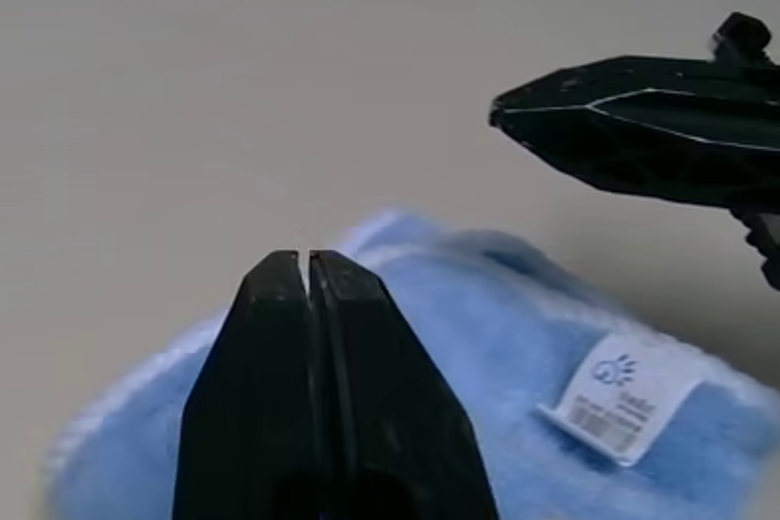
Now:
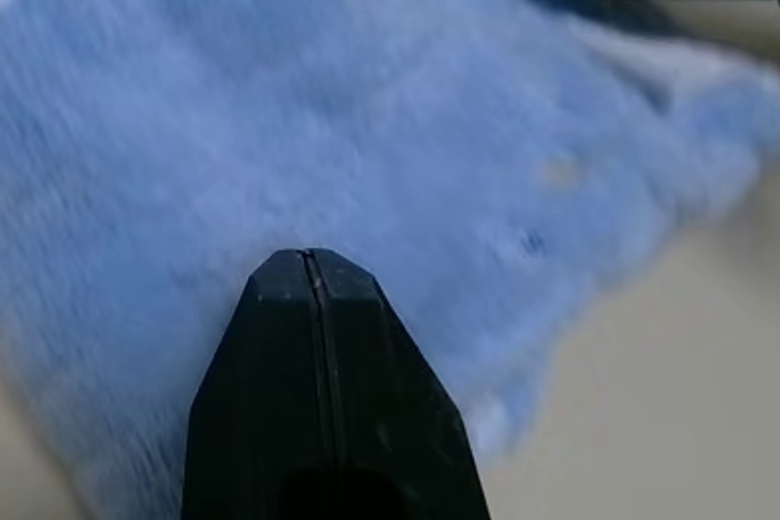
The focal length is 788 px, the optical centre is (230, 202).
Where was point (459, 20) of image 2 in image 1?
[475, 376]
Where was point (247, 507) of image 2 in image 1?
on the gripper
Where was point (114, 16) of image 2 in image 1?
hidden
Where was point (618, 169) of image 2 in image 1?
[598, 499]
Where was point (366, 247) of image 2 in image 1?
out of view
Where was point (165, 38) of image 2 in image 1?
hidden
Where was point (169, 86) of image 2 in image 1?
hidden
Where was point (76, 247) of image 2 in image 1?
out of view
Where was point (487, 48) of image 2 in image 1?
[497, 399]
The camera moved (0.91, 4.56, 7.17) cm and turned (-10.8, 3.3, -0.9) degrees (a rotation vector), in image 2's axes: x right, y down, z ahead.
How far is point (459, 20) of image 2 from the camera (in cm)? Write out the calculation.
In image 1: (475, 376)
Lens distortion: small
With the camera's turn undone = (475, 376) rotated by (10.8, -3.3, 0.9) degrees = (419, 226)
Parallax in y = 226 - 20 = 206 px
Pixels from centre = 226 - 202 = 24 px
Depth = (focal length * move down - pixels from centre * move ahead) / parallax = (788 * 4.56 - 24 * 7.17) / 206 = (3593.28 - 172.08) / 206 = 3421.2 / 206 = 16.6 cm
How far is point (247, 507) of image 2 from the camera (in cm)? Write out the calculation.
In image 1: it moves with the camera, so can't triangulate
Estimated depth ≈ 7.3 cm
